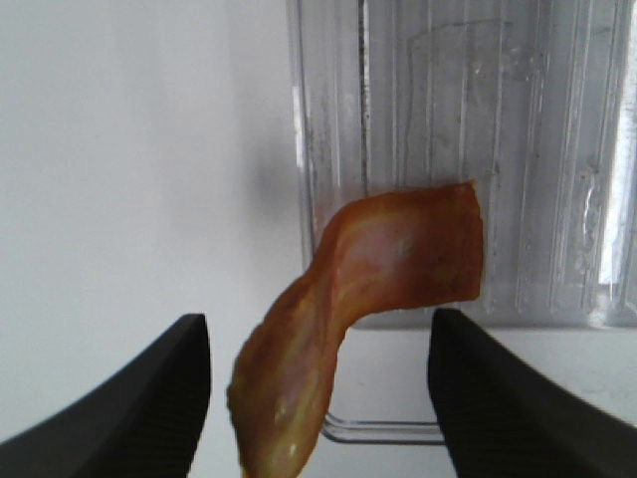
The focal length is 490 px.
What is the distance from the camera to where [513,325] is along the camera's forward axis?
182 millimetres

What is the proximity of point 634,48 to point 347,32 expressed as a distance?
3.47 inches

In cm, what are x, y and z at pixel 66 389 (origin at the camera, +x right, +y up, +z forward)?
(-10.4, -7.1, 20.5)

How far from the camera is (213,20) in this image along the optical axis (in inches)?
6.29

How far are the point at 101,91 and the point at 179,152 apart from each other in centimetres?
3.3

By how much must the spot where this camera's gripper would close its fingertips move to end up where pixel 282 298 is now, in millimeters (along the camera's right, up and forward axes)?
(-8, 13, -7)

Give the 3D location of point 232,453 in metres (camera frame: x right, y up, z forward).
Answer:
(-0.035, -0.099, 0.208)

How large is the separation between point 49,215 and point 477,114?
0.515ft

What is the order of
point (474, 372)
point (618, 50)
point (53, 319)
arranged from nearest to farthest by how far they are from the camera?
point (474, 372)
point (618, 50)
point (53, 319)

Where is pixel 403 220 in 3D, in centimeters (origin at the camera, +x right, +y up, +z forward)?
(3.0, -0.1, 16.9)

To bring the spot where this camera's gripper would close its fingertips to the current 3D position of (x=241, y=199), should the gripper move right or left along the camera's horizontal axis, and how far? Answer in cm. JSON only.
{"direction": "left", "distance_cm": 2.7}

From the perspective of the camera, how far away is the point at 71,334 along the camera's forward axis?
198 mm

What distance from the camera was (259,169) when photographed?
17.3 centimetres

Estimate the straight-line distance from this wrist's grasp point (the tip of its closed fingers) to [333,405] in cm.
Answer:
8.9

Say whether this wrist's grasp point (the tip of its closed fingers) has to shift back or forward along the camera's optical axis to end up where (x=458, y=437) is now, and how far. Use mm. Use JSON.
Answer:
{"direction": "back", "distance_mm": 19}

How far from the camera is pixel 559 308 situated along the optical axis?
17.8 centimetres

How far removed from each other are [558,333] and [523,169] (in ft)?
0.208

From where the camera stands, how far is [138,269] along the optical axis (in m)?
0.187

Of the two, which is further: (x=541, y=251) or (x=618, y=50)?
(x=541, y=251)

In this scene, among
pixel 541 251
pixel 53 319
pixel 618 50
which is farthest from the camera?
pixel 53 319

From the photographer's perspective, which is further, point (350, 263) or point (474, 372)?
point (350, 263)

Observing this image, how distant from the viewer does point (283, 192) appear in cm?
17.4

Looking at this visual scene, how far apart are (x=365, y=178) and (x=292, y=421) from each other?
0.283ft

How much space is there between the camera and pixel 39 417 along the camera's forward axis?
21.1cm

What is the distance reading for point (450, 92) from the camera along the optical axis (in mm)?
160

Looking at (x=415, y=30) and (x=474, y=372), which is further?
(x=415, y=30)

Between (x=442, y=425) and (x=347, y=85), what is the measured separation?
10.5 centimetres
